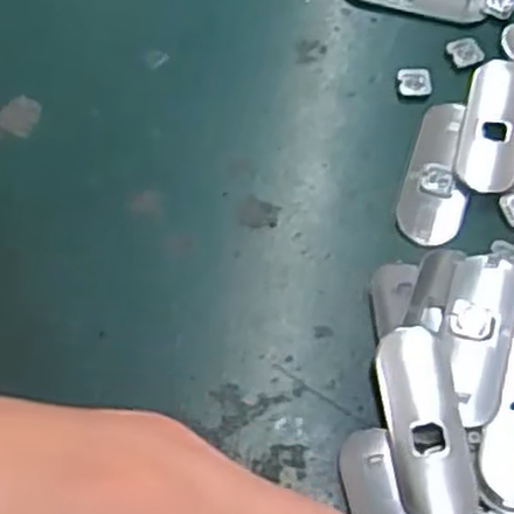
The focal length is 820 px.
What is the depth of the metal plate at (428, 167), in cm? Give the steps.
Opposite edges: (459, 103), (421, 246)
Actual span: about 4.4 cm
Span in pixels = sqrt((459 - 421)^2 + (246 - 103)^2) = 148 px
Depth = focal length * actual span / span in pixels = 820 * 4.4 / 148 = 24.4 cm
